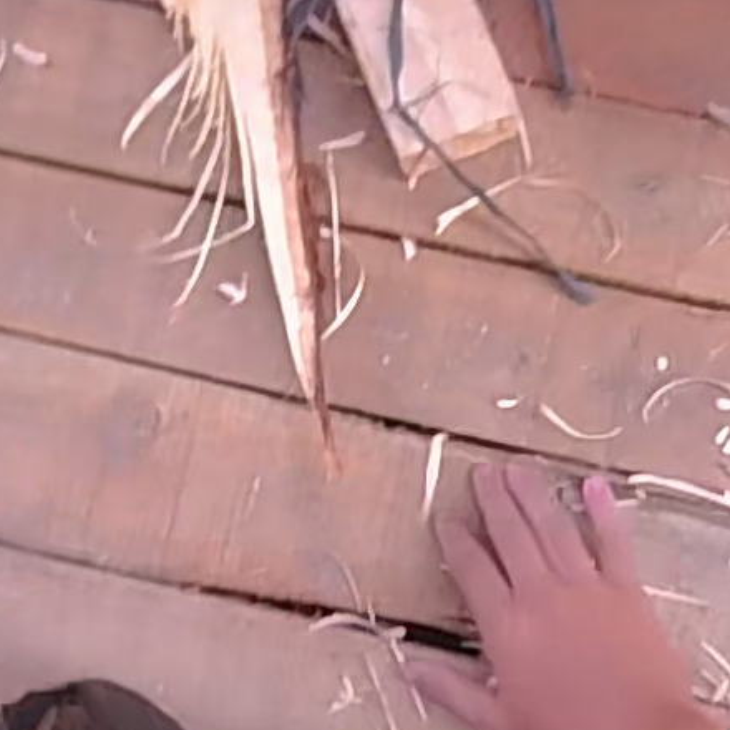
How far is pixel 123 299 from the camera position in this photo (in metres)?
0.546

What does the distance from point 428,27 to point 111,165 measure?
17.0 cm

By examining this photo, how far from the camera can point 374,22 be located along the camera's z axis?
20.58 inches

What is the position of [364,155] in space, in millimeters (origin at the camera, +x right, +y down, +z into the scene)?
(0, -102, 541)

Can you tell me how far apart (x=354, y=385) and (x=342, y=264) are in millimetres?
61

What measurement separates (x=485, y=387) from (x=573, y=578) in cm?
10.4

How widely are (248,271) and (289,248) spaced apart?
1.07 inches

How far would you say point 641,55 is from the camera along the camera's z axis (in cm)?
53.7

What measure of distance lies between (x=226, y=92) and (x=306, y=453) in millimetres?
183

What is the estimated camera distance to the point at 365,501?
529 mm

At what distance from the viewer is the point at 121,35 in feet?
1.850

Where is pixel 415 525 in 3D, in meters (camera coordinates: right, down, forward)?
(0.025, 0.080, 0.523)

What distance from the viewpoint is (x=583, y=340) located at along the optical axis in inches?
20.61

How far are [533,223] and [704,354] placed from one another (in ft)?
0.342

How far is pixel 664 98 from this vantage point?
20.99 inches

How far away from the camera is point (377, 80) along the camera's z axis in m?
0.518

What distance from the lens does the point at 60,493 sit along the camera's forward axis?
0.534m

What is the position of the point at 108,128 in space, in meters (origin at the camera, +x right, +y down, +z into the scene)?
(-0.128, -0.117, 0.553)
